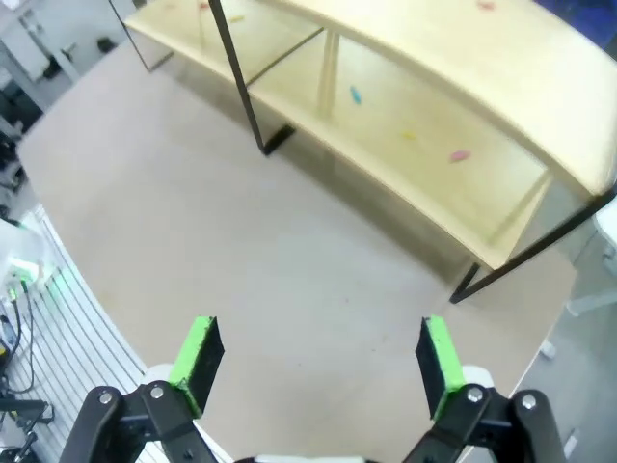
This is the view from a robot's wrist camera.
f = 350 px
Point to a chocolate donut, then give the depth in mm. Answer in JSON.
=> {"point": null, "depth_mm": null}
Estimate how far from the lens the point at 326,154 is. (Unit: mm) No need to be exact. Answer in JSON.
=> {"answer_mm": 589}
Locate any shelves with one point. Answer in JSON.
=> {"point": [435, 58]}
